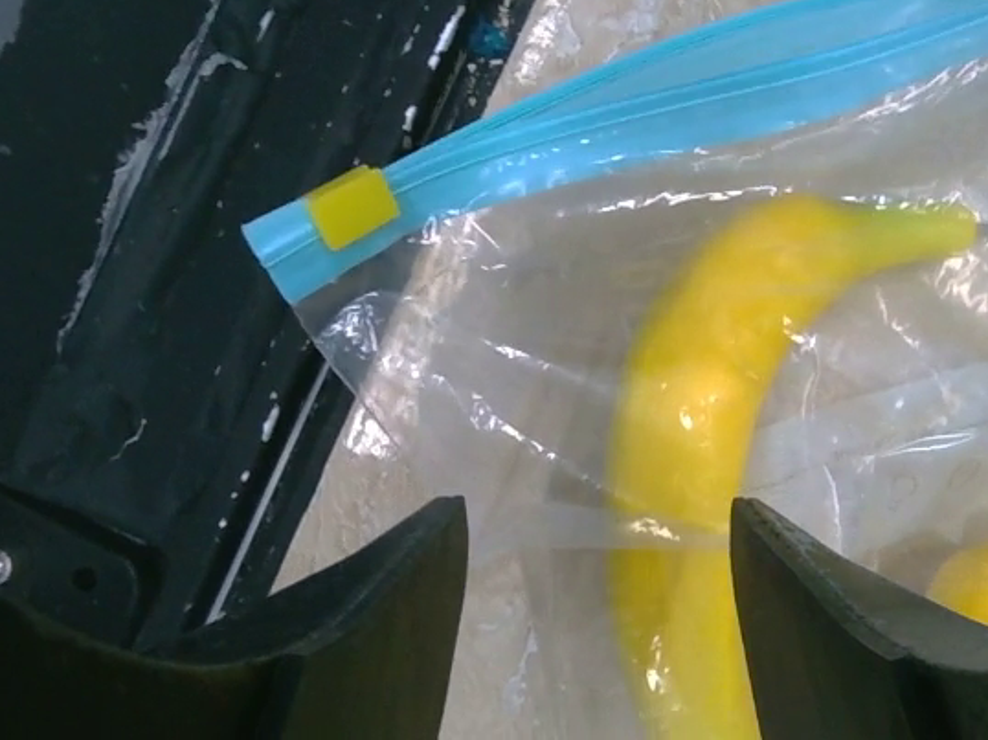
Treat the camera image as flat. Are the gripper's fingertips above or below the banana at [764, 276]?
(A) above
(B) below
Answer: B
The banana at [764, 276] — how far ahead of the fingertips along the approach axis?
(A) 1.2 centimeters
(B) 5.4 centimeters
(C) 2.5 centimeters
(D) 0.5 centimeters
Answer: B
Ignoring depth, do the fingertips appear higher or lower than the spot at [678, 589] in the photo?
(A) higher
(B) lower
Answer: A
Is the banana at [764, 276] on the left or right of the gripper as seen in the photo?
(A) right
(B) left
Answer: A
